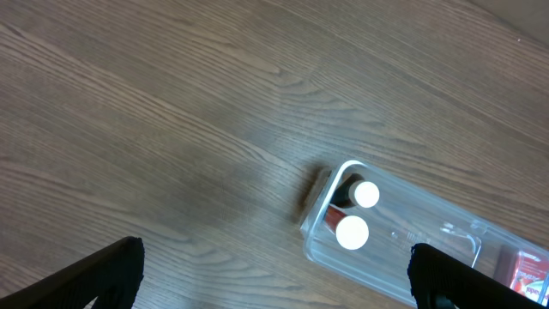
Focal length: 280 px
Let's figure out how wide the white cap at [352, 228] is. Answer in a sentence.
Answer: The span of the white cap at [352, 228] from edge to edge is 0.03 m.
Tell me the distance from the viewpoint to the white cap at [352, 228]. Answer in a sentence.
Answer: In camera coordinates, the white cap at [352, 228] has a depth of 0.28 m.
